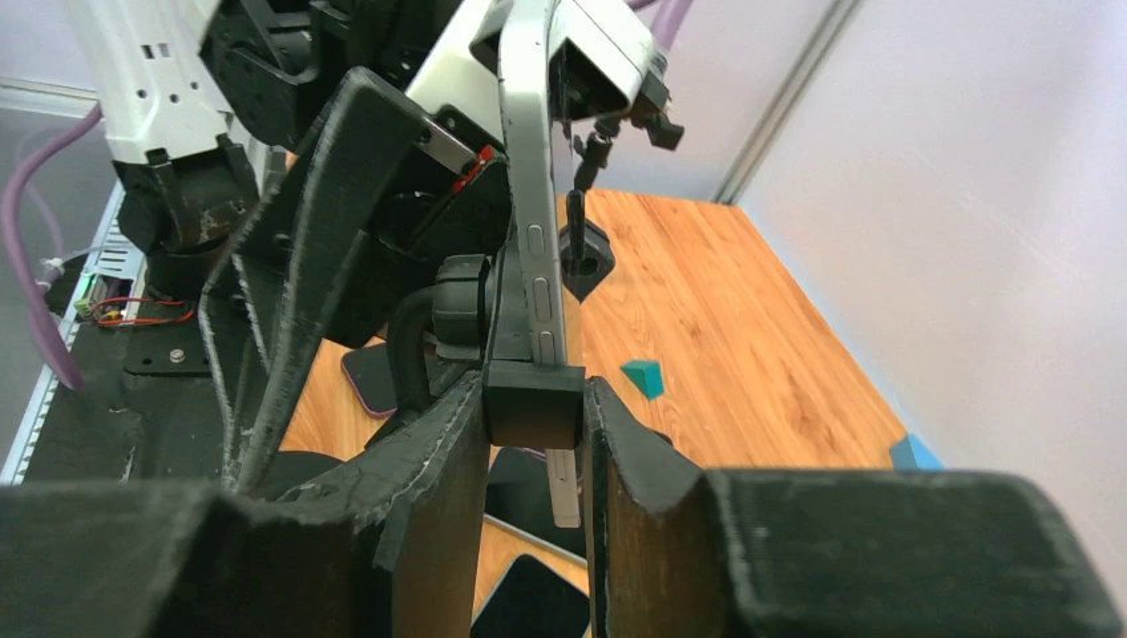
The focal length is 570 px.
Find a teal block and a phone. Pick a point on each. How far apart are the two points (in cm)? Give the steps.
Teal block: at (643, 371), depth ≈ 59.9 cm
Phone: at (537, 608), depth ≈ 40.5 cm
Offset across the image ≈ 18.3 cm
Depth offset = 59.9 - 40.5 = 19.4 cm
Total distance = sqrt(offset across the image^2 + depth offset^2) = sqrt(18.3^2 + 19.4^2) = 26.7 cm
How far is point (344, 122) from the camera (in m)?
0.153
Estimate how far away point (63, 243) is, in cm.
49.5
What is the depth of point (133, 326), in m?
0.458
